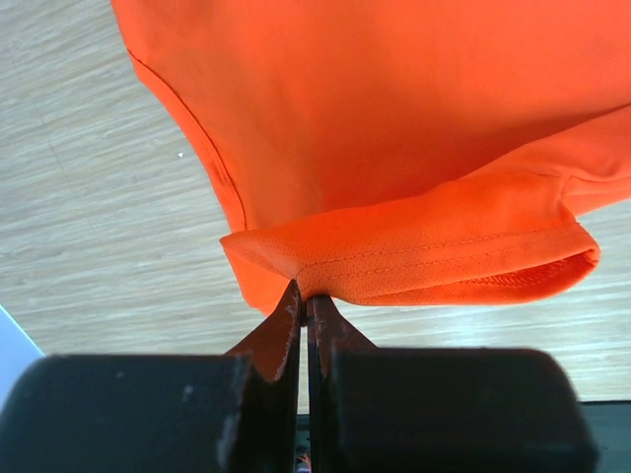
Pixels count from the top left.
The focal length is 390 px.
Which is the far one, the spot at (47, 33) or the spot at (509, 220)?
spot at (47, 33)
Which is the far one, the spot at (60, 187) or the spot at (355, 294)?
spot at (60, 187)
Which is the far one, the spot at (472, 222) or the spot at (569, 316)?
spot at (569, 316)
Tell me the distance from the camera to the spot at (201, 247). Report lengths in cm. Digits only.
31.8
